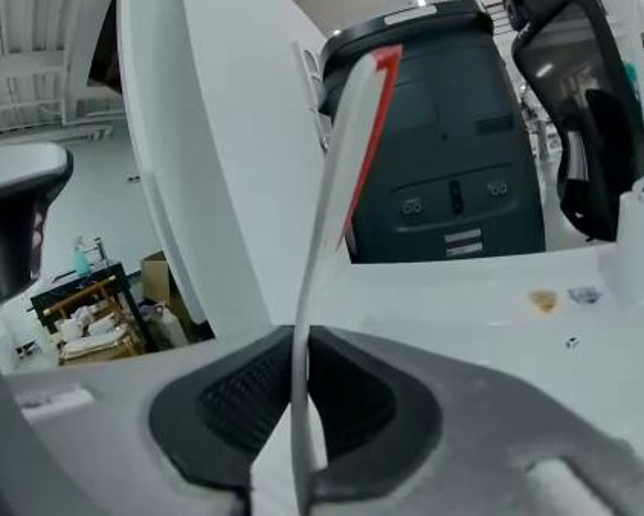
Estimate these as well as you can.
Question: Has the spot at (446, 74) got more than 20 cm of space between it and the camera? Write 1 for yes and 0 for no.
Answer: 1

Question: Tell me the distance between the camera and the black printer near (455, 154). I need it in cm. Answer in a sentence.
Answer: Relative to the camera, the black printer near (455, 154) sits at a depth of 48.1 cm.

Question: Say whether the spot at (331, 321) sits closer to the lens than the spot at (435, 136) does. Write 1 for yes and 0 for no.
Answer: 1

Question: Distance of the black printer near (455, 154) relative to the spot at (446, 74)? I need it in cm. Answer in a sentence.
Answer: Measured in 3D, the distance from the spot at (446, 74) to the black printer near (455, 154) is 20.1 cm.

